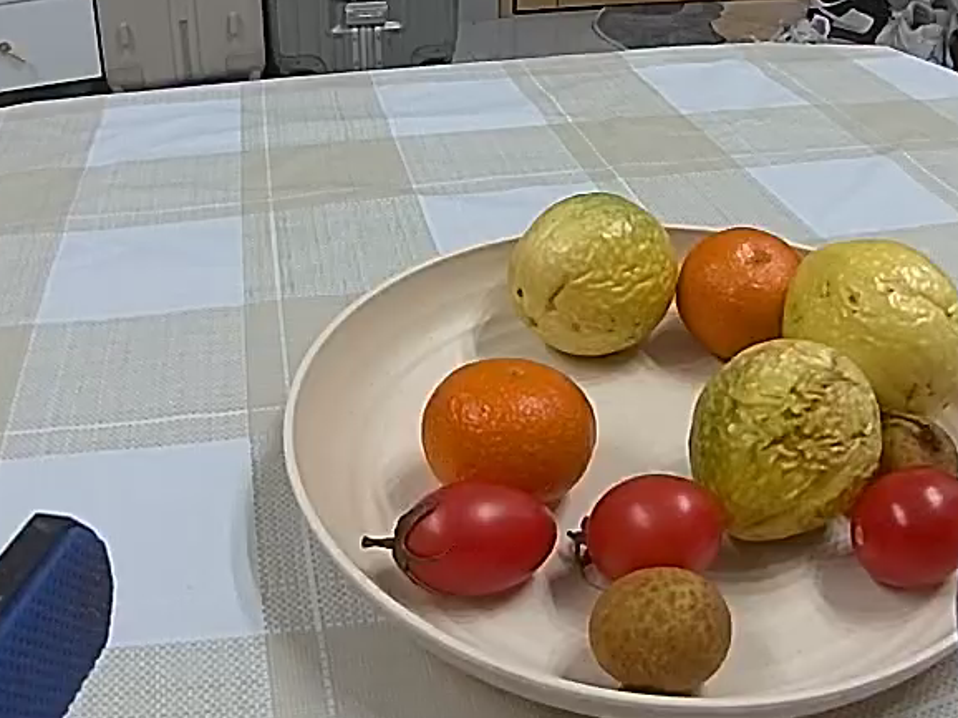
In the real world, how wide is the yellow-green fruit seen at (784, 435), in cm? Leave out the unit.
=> 5.0
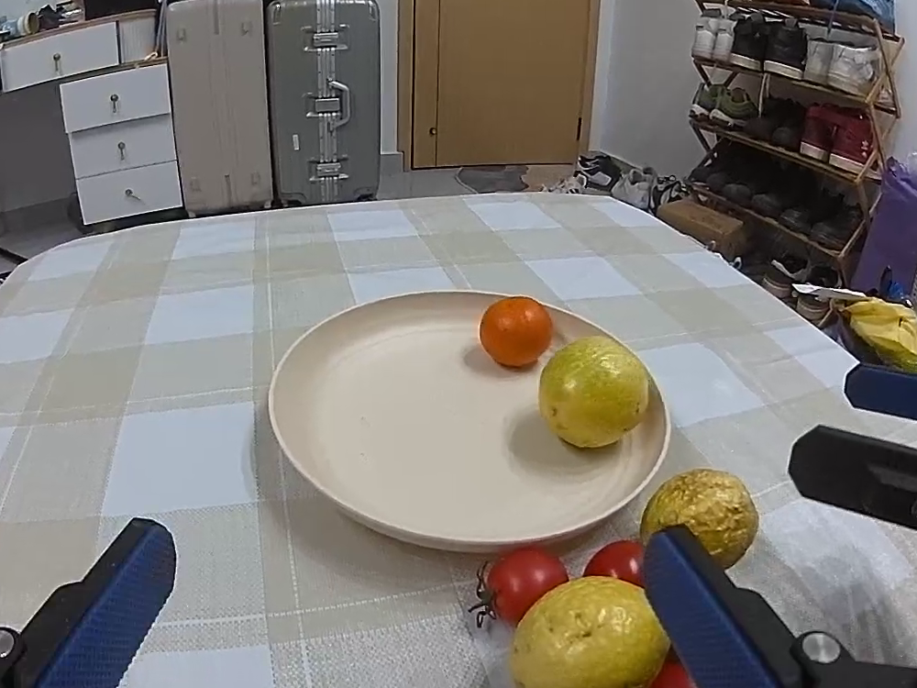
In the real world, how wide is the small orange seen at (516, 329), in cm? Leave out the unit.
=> 4.7
